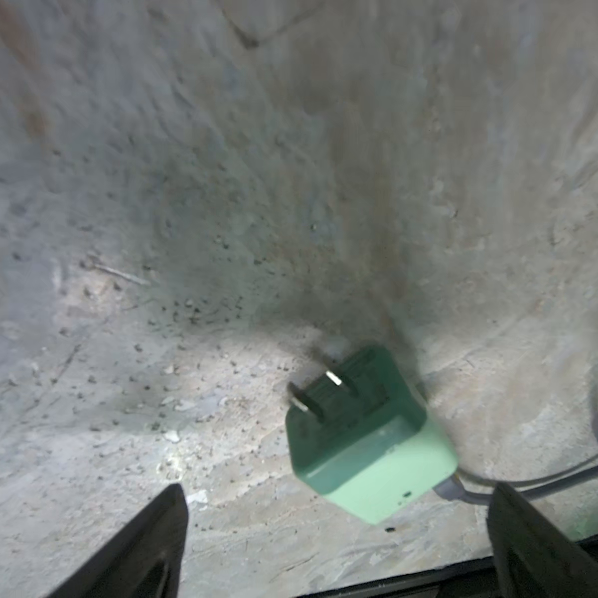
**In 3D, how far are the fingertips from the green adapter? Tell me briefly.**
The distance separating the green adapter from the fingertips is 1.9 centimeters.

